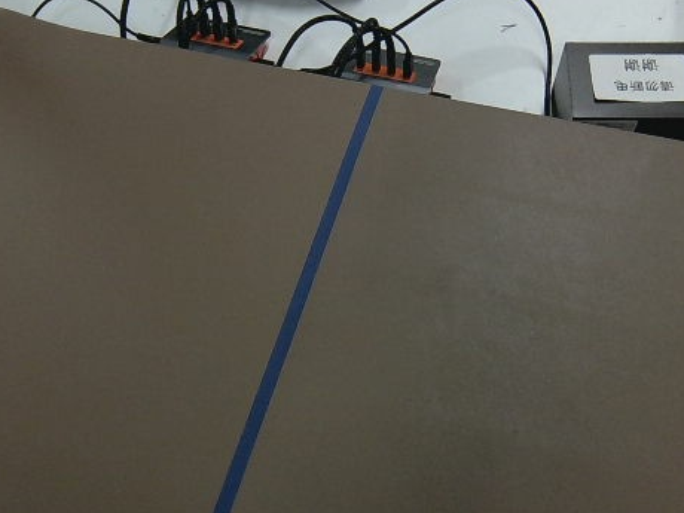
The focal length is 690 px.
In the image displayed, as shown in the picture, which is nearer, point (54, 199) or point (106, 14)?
point (54, 199)

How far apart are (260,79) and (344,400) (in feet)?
0.879

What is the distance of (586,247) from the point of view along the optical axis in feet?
1.514

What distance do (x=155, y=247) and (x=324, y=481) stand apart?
0.202 m

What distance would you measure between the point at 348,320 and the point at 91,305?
177mm

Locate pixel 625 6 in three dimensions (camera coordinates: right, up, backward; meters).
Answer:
(0.286, 0.252, -0.682)

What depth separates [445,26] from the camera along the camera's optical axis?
0.692 m

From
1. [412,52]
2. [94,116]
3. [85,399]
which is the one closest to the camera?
[85,399]

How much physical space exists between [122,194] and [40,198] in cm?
6.2

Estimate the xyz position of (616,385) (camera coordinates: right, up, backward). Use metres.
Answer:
(0.169, -0.080, -0.420)

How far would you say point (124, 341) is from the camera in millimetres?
462

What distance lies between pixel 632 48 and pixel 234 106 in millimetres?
337

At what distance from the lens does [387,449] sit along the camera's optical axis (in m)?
0.416

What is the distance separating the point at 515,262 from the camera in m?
0.461

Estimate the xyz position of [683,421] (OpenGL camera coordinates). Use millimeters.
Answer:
(205, -99, -407)

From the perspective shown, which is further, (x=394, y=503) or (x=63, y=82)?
(x=63, y=82)

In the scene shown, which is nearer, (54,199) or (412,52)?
(54,199)

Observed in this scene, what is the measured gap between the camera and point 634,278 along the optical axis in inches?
17.66

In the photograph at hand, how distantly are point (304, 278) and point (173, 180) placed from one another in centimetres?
13.0

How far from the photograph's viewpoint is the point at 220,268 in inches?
18.89

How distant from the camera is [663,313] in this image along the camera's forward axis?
1.433 feet

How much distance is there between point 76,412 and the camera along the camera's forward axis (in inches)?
17.49

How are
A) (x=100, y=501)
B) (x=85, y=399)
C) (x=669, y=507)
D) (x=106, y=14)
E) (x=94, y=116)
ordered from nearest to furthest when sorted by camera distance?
1. (x=669, y=507)
2. (x=100, y=501)
3. (x=85, y=399)
4. (x=94, y=116)
5. (x=106, y=14)
